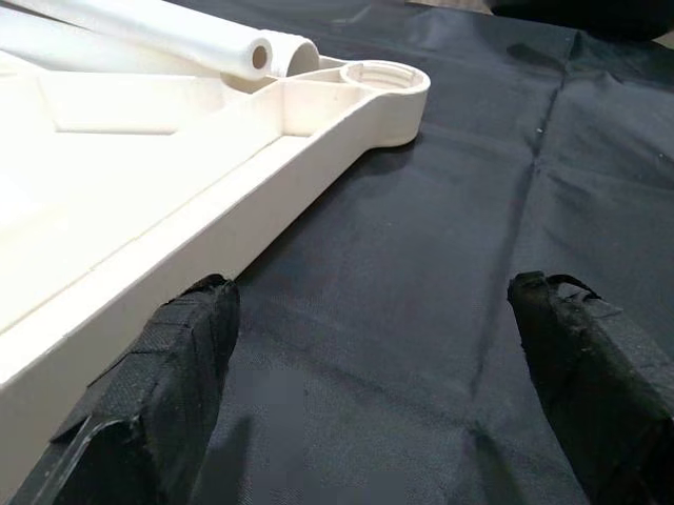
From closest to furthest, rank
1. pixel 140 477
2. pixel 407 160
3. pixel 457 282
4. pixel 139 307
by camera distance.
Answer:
pixel 140 477 < pixel 139 307 < pixel 457 282 < pixel 407 160

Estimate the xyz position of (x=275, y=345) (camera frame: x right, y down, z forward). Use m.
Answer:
(-0.024, 0.036, 0.160)

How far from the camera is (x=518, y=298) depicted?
96 mm

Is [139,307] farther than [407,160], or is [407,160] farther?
[407,160]

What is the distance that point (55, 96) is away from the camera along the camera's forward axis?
0.836ft

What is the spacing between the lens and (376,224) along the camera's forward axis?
0.22 m

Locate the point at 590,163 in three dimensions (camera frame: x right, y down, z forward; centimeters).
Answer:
(17.4, -6.0, 29.0)

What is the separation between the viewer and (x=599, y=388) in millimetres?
70

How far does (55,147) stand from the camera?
0.26m

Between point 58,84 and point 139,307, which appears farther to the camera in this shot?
point 58,84

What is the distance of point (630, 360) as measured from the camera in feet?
0.22

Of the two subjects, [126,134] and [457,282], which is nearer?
[457,282]

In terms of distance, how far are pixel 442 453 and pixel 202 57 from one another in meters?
0.24

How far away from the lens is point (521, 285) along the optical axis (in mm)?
96

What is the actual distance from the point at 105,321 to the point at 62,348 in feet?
0.04

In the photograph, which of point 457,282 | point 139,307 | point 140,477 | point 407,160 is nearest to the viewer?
point 140,477

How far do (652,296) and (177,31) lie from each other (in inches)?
11.47

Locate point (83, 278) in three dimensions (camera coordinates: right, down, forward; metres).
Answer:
(-0.103, 0.011, 0.170)

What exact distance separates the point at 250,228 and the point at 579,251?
164 mm

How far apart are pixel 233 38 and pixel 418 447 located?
0.751 ft

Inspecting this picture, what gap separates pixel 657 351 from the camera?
0.07m

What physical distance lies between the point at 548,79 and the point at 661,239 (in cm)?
25.8

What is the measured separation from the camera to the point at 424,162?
270 millimetres
